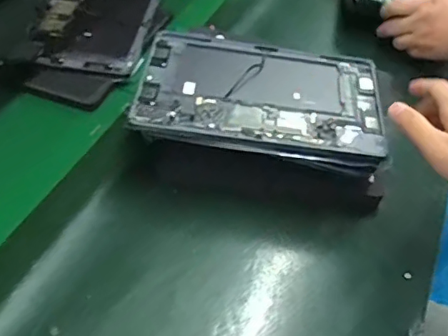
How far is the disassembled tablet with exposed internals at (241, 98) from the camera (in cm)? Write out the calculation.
Edges: (133, 99), (386, 138)
Real size ~ 27.8 cm
Size in pixels = sqrt((386 - 133)**2 + (138 - 99)**2) = 256 px
Focal length ~ 510 px
Depth = focal length * real size / size in pixels = 510 * 27.8 / 256 = 55.4 cm
